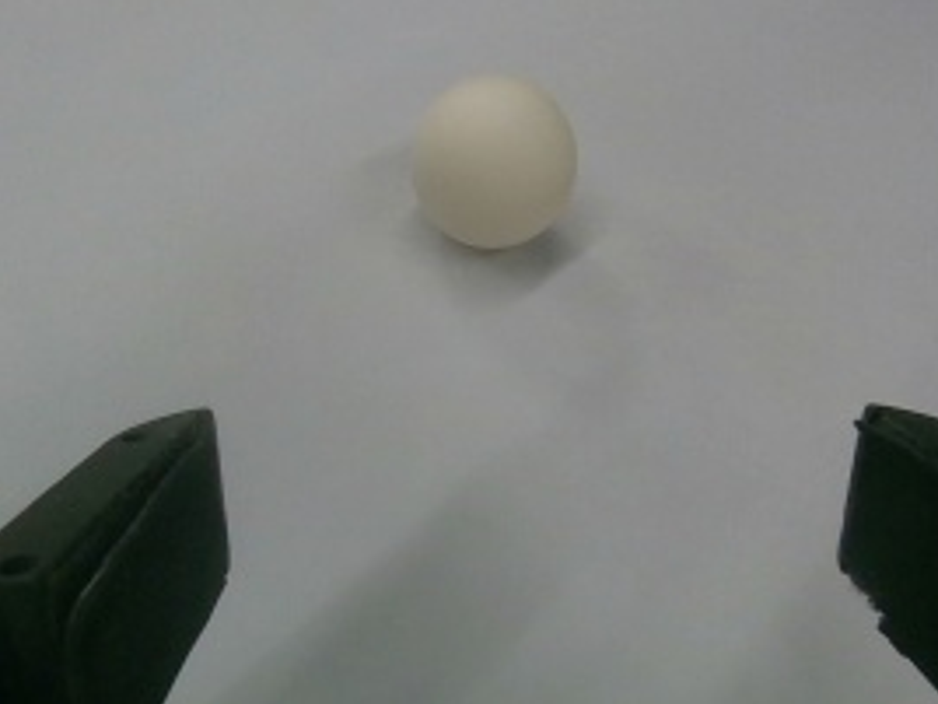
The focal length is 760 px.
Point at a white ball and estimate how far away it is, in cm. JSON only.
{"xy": [498, 145], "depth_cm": 16.5}
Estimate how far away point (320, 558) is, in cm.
14.6
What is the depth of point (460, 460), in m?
0.160
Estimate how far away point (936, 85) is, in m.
0.259
